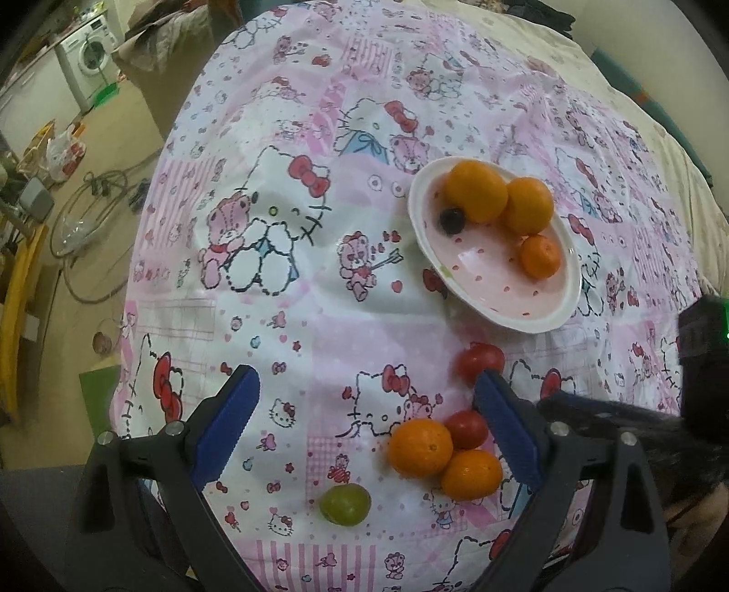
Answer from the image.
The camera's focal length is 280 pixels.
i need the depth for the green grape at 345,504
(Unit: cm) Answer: 13.2 cm
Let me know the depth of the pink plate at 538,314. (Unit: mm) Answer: 216 mm
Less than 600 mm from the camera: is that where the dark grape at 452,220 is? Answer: Yep
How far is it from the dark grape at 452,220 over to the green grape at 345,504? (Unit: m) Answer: 0.236 m
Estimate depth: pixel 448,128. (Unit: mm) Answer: 287 mm
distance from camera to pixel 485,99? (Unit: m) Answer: 0.343 m
